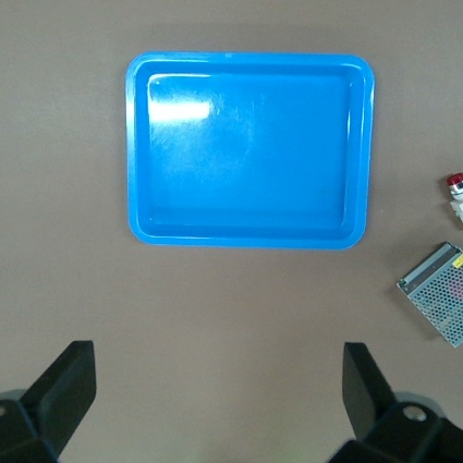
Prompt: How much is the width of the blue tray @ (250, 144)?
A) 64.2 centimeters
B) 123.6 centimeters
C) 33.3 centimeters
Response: C)

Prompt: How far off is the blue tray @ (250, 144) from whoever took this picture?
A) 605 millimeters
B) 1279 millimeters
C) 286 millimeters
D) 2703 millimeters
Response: A)

